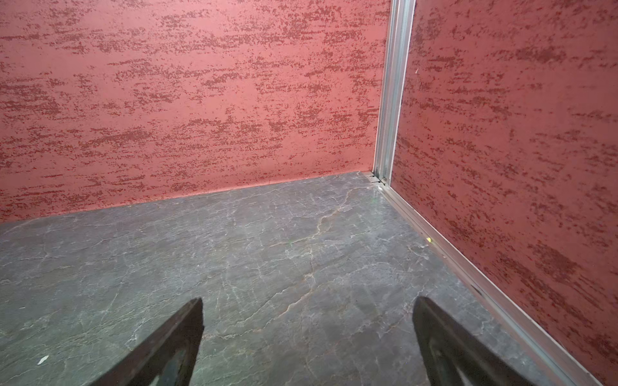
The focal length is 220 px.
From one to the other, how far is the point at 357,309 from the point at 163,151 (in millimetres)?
446

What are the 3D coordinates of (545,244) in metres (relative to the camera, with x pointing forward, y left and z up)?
(0.246, -0.272, -0.059)

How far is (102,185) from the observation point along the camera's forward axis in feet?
1.472

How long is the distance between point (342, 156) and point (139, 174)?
1.461ft

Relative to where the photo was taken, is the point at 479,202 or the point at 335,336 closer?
the point at 335,336

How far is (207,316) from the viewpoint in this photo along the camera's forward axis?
24.4cm

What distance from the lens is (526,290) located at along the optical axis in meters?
0.271

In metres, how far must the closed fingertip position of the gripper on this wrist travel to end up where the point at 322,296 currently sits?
0.176

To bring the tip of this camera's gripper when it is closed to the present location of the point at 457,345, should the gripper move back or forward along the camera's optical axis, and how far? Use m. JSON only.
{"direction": "back", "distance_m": 0.024}

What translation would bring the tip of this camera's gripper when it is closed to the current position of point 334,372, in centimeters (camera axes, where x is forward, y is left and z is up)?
(9.9, -2.6, -10.2)

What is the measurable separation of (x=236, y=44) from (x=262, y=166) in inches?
8.75

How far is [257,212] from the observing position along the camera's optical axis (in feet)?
1.336

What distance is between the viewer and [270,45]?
1.308 ft

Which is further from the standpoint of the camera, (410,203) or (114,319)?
(410,203)

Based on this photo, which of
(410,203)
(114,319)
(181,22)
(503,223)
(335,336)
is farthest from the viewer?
(410,203)

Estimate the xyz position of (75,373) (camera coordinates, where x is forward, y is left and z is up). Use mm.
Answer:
(205, 217, -163)

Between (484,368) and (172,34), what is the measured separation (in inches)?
19.73

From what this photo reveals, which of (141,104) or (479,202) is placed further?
(141,104)

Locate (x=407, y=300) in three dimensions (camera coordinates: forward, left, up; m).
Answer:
(0.245, -0.116, -0.118)

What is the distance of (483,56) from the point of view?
11.20 inches

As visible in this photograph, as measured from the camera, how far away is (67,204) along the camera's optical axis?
45.4 cm

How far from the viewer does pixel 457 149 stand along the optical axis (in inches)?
13.55

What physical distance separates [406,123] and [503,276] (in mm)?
295

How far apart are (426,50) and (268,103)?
0.299m

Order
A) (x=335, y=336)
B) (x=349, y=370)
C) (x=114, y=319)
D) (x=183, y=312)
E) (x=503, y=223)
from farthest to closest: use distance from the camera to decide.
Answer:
(x=503, y=223) > (x=114, y=319) > (x=335, y=336) > (x=349, y=370) > (x=183, y=312)

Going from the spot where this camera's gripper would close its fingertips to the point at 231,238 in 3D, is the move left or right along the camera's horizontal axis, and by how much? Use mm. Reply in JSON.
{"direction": "left", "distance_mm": 119}

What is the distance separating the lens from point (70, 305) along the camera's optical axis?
10.44 inches
